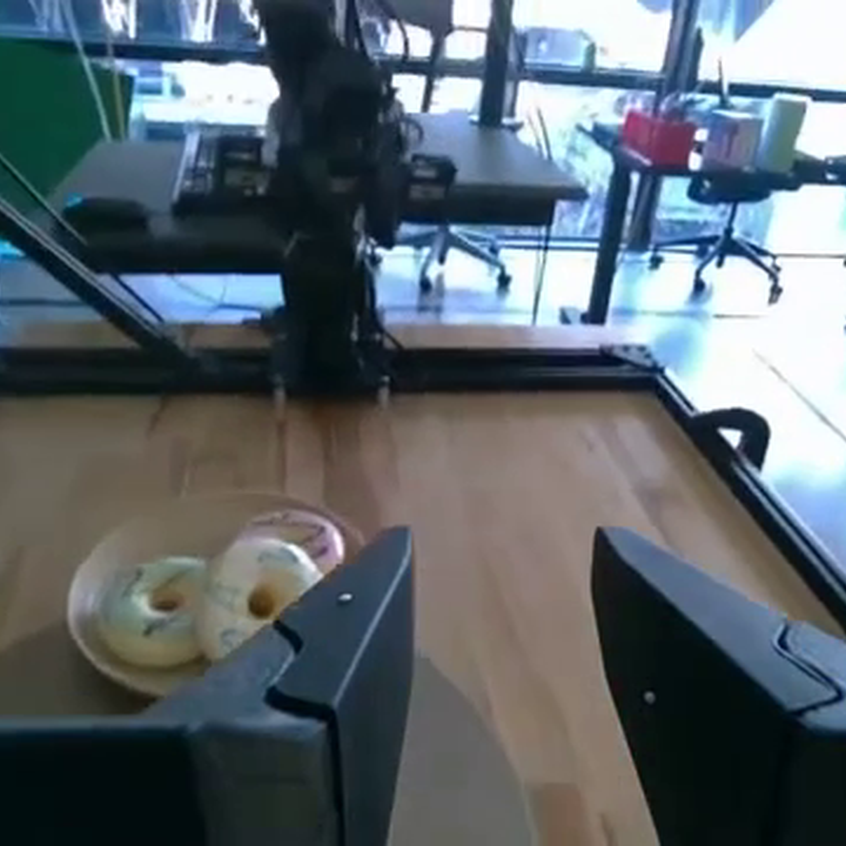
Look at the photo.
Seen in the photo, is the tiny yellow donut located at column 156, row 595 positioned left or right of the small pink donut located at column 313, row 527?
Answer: left
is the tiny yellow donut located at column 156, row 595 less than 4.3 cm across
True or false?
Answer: false
